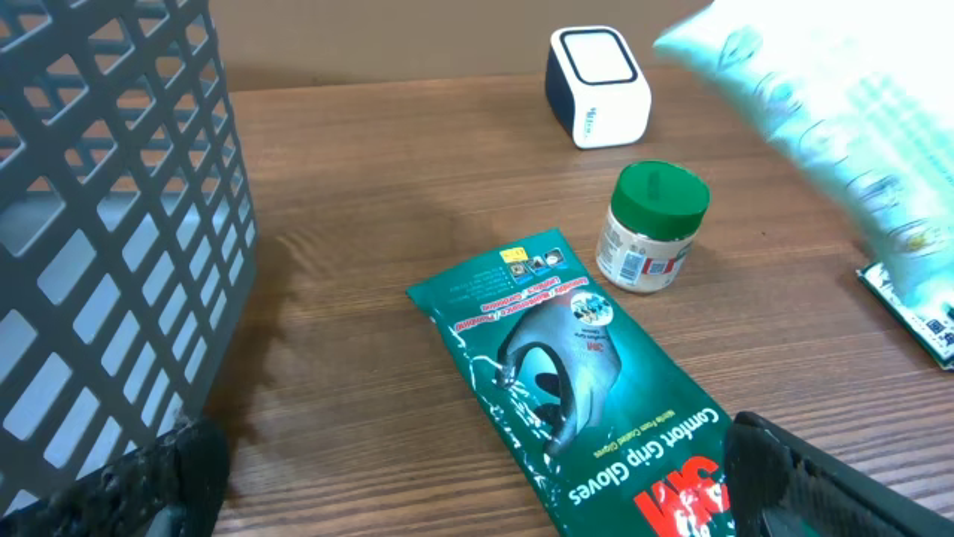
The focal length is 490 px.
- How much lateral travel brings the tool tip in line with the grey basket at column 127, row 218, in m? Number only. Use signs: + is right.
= -0.141
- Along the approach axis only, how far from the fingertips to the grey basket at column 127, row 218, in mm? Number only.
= 111
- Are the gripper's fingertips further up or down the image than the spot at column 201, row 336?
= down
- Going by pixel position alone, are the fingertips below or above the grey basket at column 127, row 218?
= below
